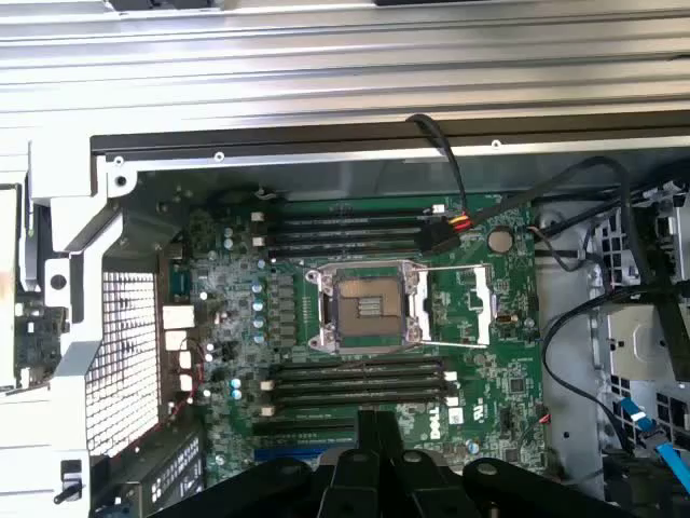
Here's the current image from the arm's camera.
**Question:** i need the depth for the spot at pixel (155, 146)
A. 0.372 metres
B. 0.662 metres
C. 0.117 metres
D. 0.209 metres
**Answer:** D

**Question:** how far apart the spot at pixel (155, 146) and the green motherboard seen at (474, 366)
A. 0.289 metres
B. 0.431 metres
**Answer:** A

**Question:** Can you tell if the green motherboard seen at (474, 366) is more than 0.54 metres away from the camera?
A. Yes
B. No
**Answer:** B

